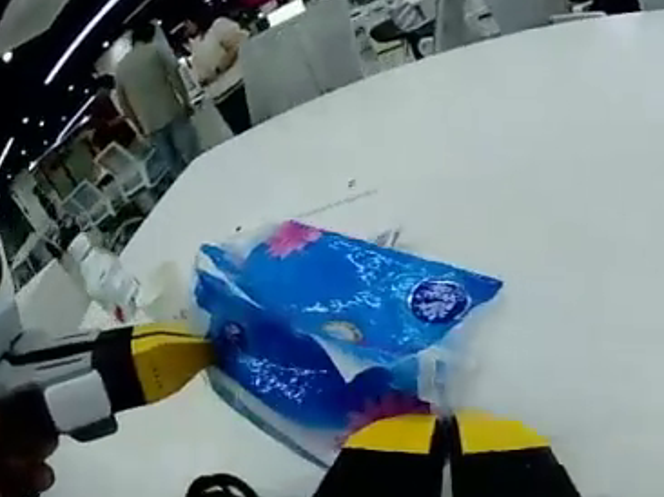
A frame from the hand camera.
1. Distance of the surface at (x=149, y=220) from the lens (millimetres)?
About 975 mm.
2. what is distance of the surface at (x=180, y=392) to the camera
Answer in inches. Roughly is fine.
Approximately 15 in.
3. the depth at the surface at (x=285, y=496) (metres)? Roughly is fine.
Somewhere near 0.24 m.
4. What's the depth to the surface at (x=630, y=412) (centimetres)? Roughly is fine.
I'd estimate 16 cm.
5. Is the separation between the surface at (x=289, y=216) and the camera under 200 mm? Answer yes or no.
no
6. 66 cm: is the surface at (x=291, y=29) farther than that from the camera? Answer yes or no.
yes
